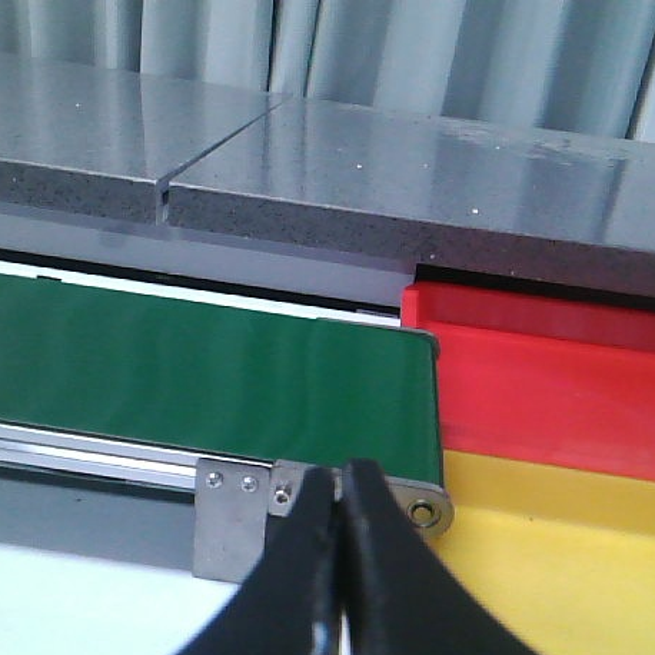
How far in the gripper's pointing direction does the yellow tray at (625, 571) lie beyond the fingertips, in inches? Number only. 8.0
Tell me how much farther the gripper must advance to line up with the green belt at (140, 366). Answer in inches. Number only. 9.4
Distance and direction, both horizontal and vertical, from the gripper's aim to the yellow tray at (625, 571), in inches? 5.8 right and 7.0 down
How far does the green belt at (140, 366) sit to either side of the jaws, in inches? 4.2 left
